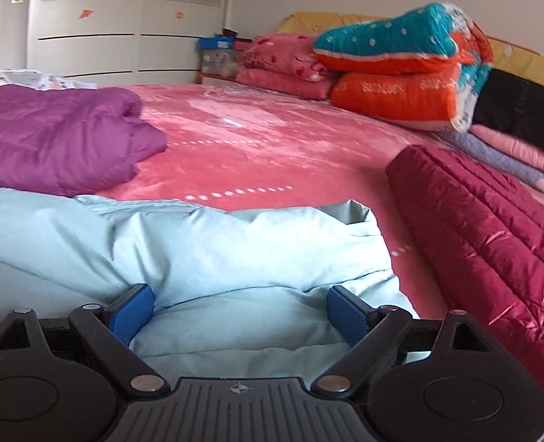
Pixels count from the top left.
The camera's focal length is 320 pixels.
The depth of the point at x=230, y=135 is 59.7 cm.
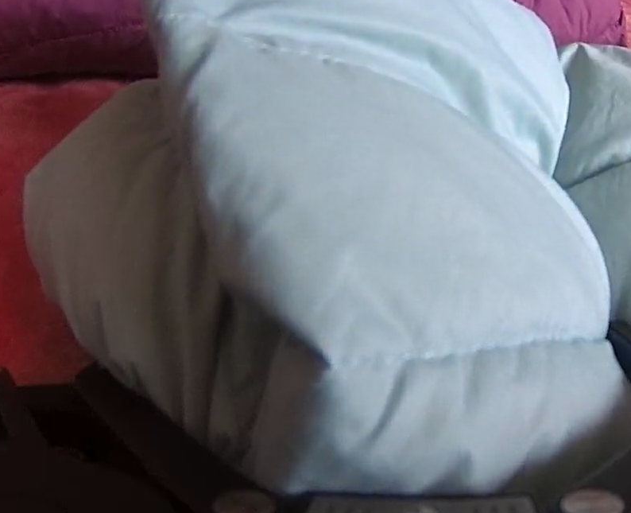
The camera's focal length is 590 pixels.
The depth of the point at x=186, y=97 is 8.7 cm.
